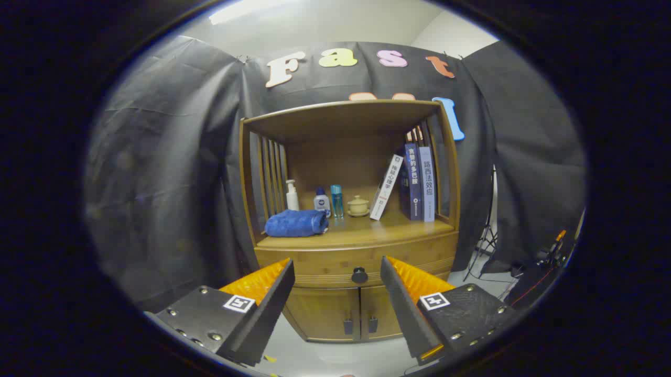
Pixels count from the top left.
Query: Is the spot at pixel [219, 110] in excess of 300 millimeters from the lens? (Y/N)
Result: Y
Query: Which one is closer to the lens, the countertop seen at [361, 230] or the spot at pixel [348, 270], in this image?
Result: the spot at pixel [348, 270]
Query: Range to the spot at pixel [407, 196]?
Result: about 539 millimeters
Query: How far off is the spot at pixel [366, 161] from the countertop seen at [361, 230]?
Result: about 373 millimeters
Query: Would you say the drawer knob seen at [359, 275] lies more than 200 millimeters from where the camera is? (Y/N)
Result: Y
